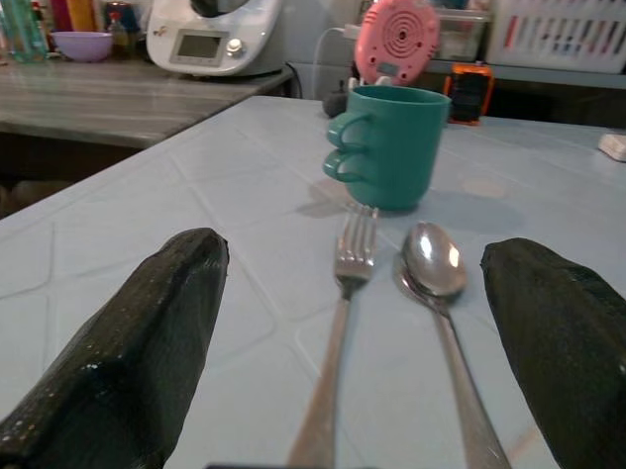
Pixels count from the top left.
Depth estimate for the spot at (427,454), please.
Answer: 15.1 cm
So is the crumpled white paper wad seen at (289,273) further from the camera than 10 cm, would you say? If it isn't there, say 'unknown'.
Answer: unknown
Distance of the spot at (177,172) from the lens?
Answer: 39.1 cm
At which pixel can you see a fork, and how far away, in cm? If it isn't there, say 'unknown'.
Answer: (337,323), 21.1 cm
